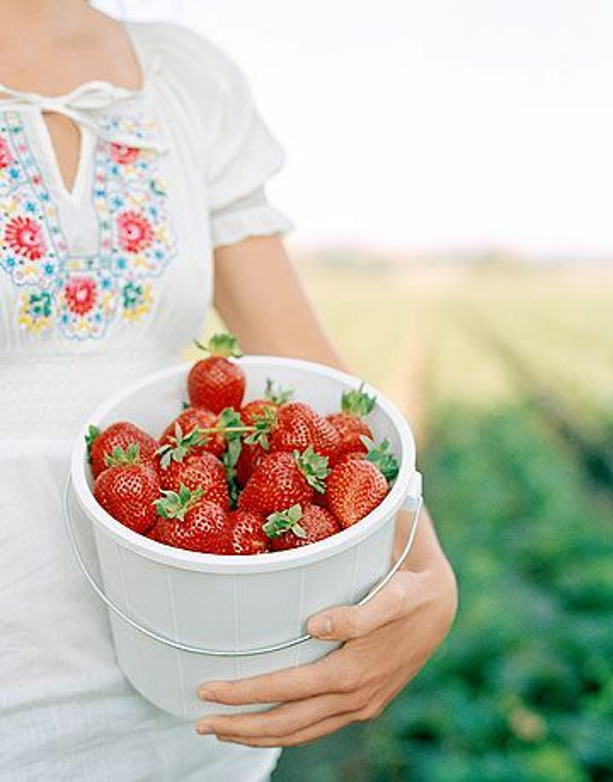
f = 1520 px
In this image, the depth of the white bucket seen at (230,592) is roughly 830 millimetres.
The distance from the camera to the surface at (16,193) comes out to 950 millimetres.
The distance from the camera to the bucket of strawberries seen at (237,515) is 866 millimetres.
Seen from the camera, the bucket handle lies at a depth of 859 millimetres.
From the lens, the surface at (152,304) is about 1002 millimetres away.
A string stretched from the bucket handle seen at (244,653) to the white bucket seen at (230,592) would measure 48 millimetres.
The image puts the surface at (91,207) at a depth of 984 millimetres.
